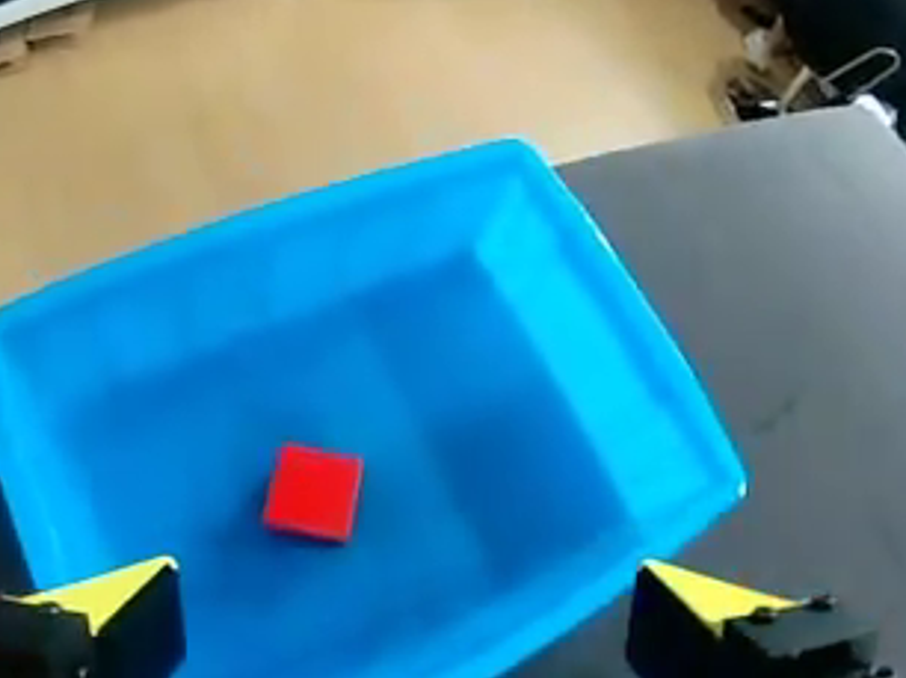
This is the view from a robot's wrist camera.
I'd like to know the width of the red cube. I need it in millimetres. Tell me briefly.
It's about 30 mm across.
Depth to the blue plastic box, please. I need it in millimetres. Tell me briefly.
280 mm from the camera.
